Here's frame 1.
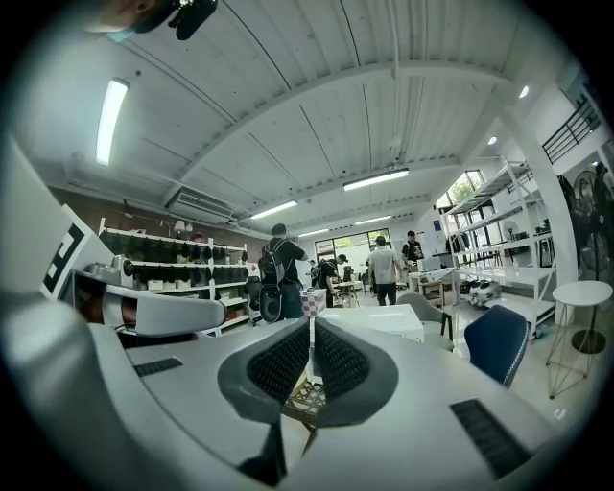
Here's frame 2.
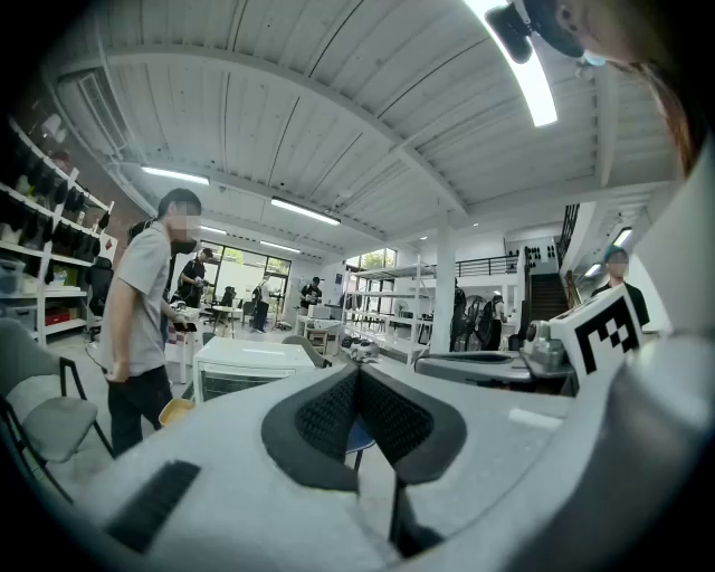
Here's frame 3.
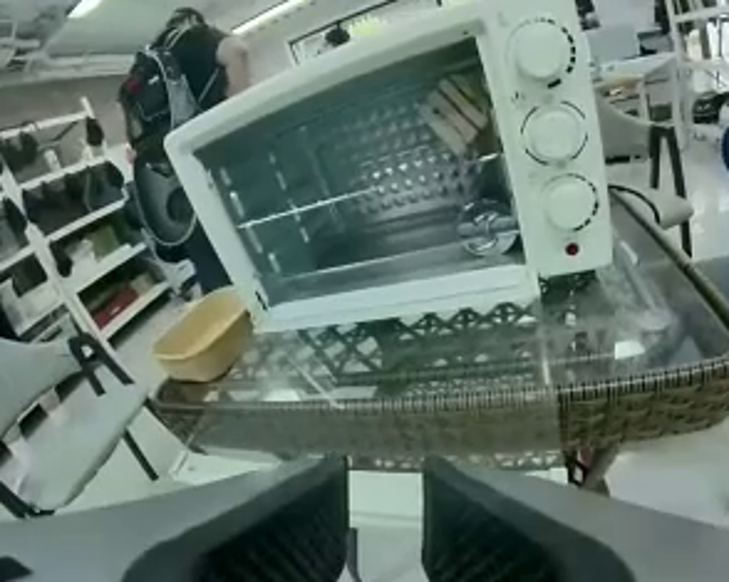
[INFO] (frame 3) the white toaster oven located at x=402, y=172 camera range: 57 cm
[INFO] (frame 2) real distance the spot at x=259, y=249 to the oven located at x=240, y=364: 514 cm
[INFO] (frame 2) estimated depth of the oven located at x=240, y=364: 46 cm
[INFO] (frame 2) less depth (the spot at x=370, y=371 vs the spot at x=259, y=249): the spot at x=370, y=371
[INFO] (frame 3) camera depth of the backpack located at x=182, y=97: 139 cm
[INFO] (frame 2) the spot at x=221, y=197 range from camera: 274 cm
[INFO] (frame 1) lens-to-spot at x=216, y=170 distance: 203 cm
